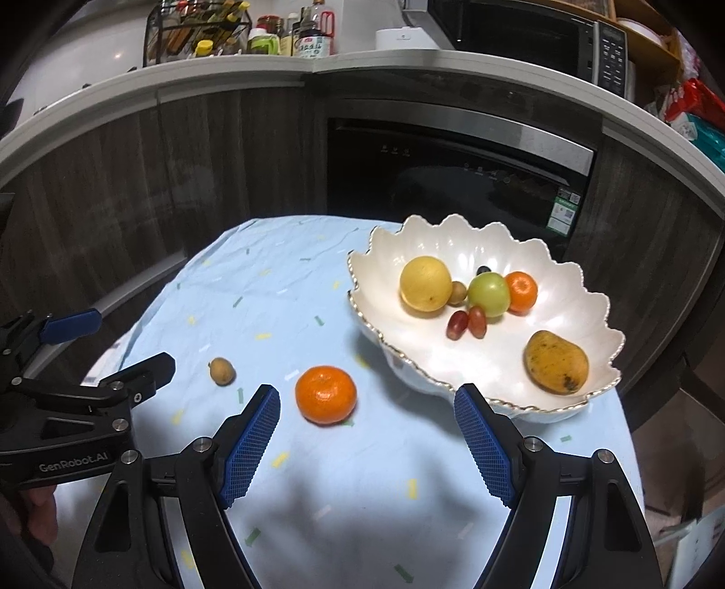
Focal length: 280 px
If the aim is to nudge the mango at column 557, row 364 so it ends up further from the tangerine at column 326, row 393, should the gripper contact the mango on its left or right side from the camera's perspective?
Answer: Left.
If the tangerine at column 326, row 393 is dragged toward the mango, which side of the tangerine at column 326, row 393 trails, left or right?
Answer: Left.
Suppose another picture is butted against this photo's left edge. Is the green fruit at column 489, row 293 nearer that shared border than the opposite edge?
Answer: No.
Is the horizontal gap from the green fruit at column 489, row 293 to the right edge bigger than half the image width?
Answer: No.
